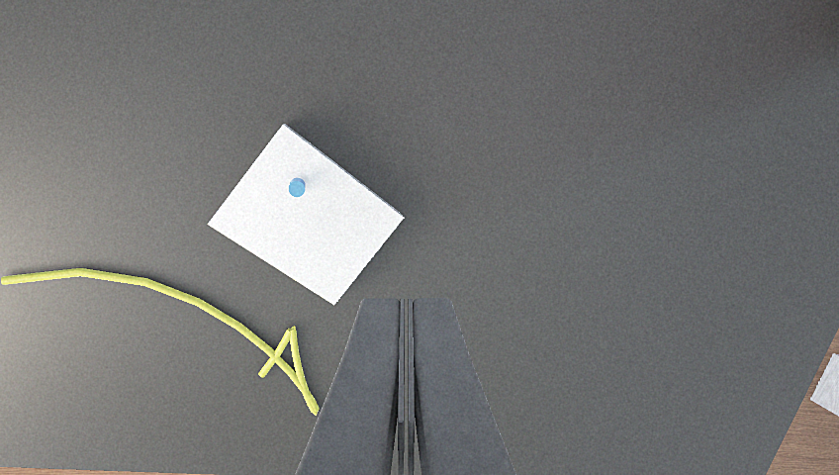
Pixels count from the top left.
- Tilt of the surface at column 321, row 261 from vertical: 90°
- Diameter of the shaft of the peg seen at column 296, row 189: 0.8 centimeters
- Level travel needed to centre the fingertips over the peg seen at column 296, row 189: 3.0 centimeters
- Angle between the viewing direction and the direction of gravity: 21°
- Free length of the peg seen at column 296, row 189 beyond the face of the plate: 1.1 centimeters
